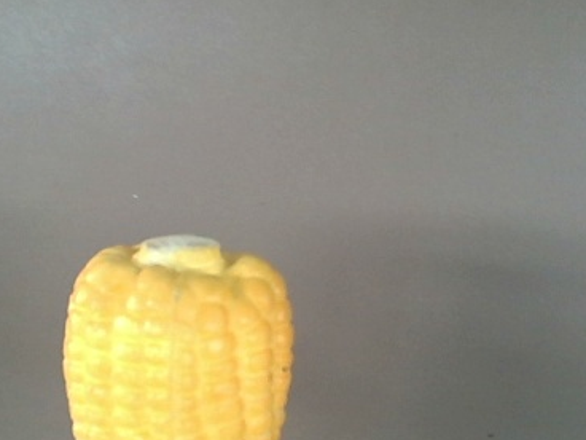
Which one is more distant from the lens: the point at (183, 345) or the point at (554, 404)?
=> point at (554, 404)
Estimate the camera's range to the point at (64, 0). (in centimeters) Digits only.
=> 36.8
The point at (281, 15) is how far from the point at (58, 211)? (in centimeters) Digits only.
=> 18.6
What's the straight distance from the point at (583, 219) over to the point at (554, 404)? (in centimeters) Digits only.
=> 11.9
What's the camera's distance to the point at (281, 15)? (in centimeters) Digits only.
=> 37.0
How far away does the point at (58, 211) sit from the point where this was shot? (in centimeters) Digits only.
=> 38.8
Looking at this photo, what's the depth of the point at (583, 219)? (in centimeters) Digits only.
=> 38.8
